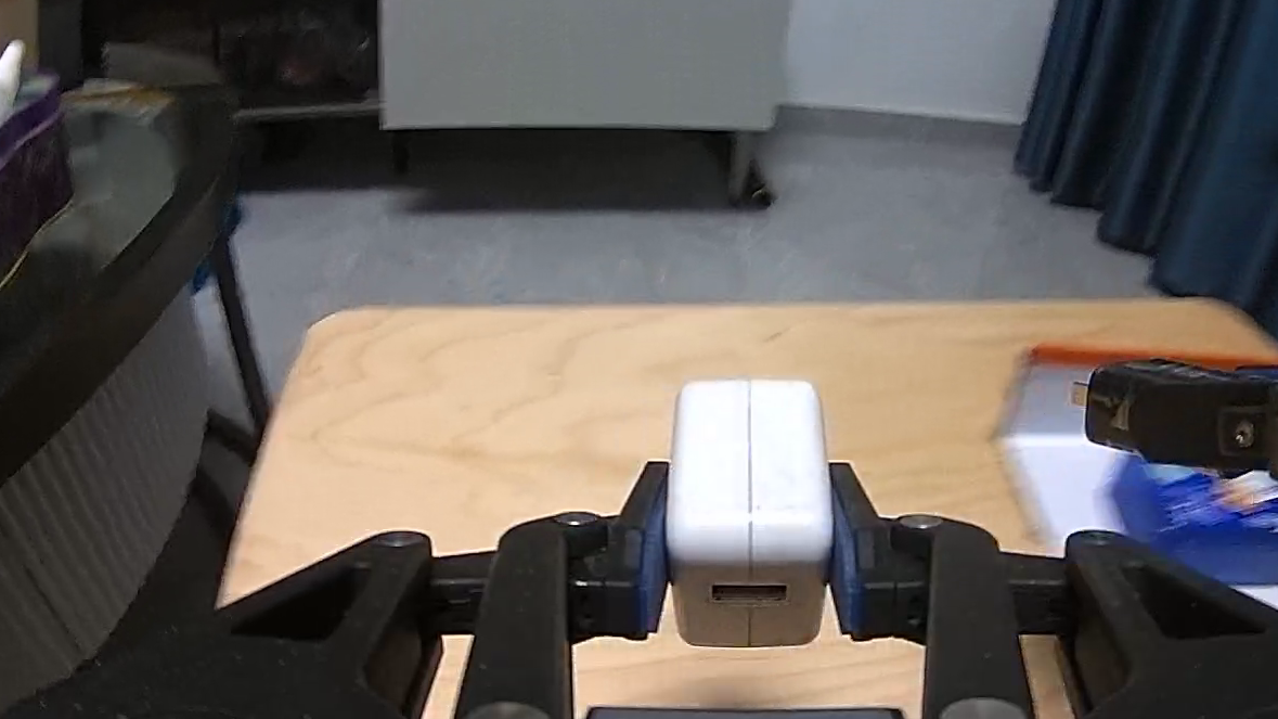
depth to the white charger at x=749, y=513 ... 4.5 in
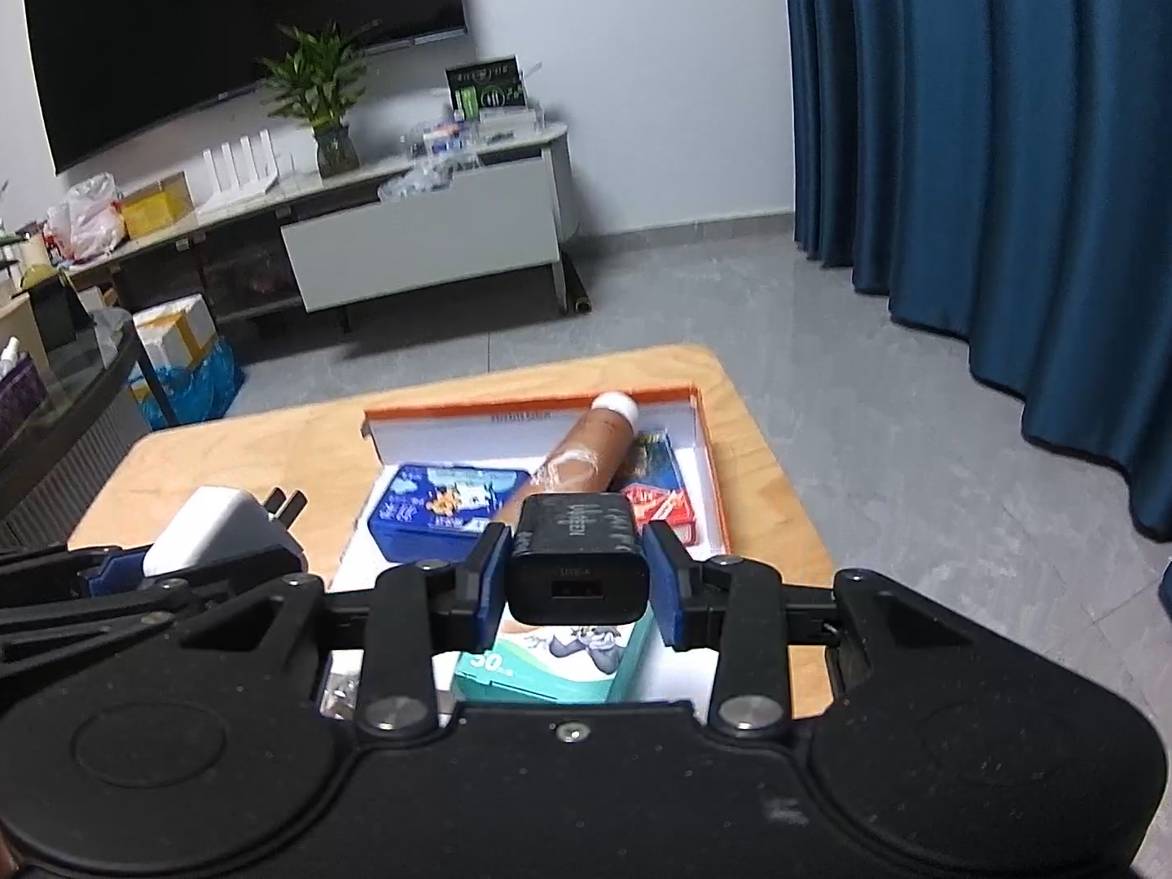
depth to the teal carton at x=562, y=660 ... 9.4 in
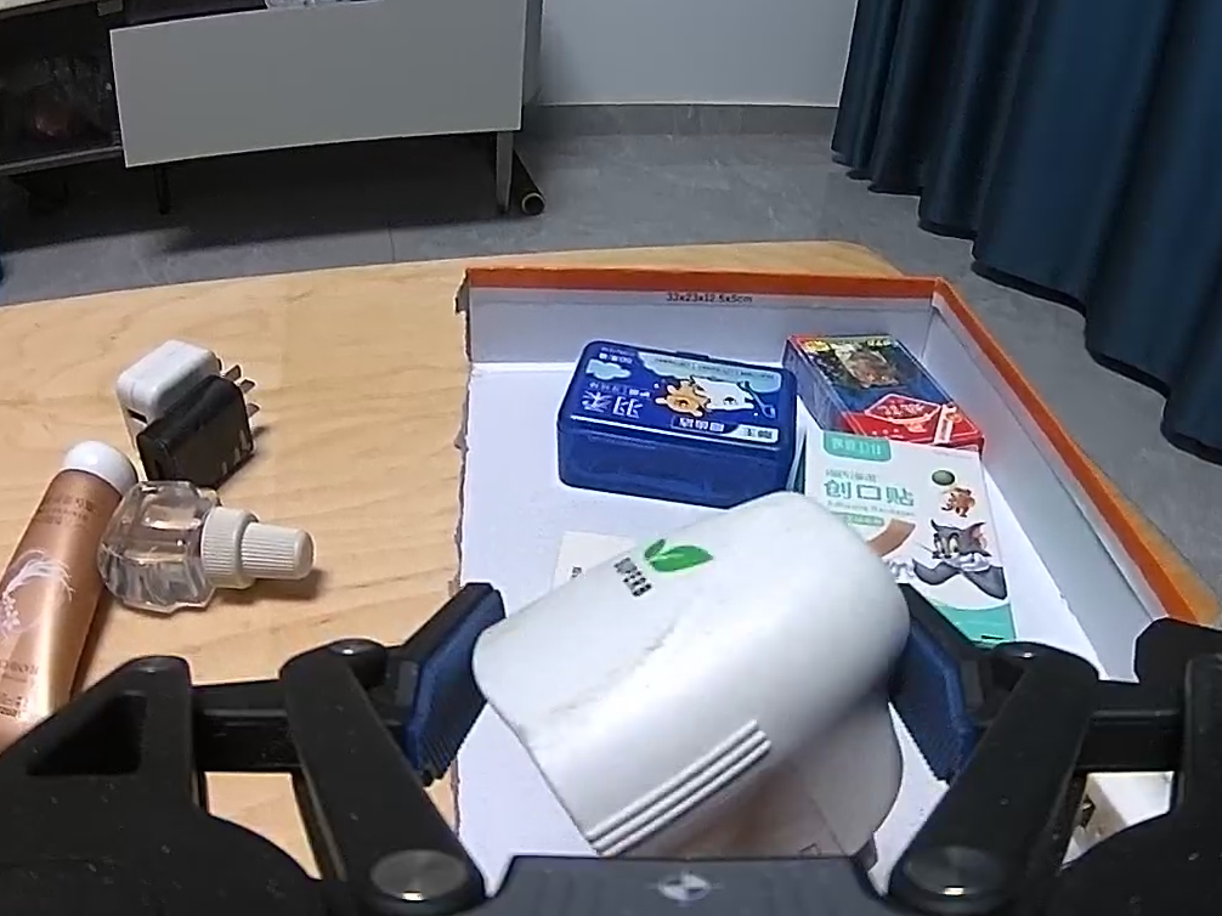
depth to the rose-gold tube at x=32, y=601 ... 9.2 in
